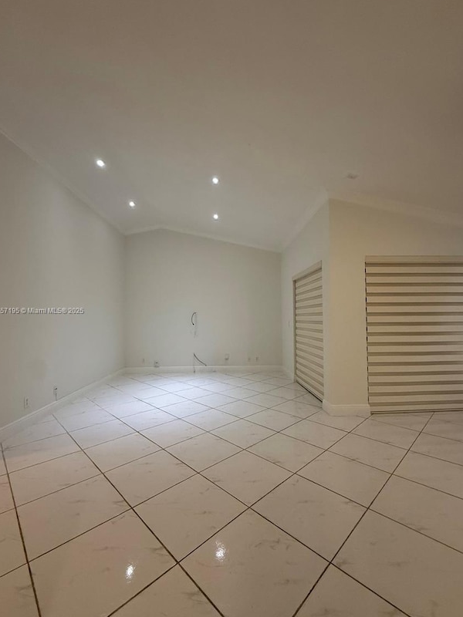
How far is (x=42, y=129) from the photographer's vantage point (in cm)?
266

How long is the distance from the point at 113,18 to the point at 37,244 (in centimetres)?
241

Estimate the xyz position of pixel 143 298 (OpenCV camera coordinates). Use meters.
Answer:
(-2.04, -0.23, 5.79)

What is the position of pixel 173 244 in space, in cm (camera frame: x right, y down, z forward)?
(-137, -151, 589)

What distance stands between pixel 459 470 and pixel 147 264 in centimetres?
587

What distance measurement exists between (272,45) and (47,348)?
3739 millimetres

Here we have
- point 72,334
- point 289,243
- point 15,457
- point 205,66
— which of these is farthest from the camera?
point 289,243

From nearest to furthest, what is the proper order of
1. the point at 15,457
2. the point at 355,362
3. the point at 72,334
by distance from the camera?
the point at 15,457
the point at 355,362
the point at 72,334

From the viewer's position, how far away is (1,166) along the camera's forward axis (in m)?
2.54

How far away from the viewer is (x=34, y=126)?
2.60 meters

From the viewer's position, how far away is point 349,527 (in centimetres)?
137

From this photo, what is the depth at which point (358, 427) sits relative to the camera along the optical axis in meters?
2.70

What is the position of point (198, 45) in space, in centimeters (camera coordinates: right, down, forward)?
(-21, -171, 164)

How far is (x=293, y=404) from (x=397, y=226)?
8.75ft

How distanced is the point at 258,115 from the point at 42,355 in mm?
3519

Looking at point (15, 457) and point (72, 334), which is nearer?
point (15, 457)

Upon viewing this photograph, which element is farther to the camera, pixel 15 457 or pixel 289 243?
pixel 289 243

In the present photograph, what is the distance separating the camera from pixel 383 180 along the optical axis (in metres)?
2.69

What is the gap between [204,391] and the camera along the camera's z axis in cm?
420

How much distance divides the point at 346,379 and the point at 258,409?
117 cm

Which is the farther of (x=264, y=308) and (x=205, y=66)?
(x=264, y=308)

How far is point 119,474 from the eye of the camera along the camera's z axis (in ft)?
6.11

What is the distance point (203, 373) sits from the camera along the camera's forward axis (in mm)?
5682
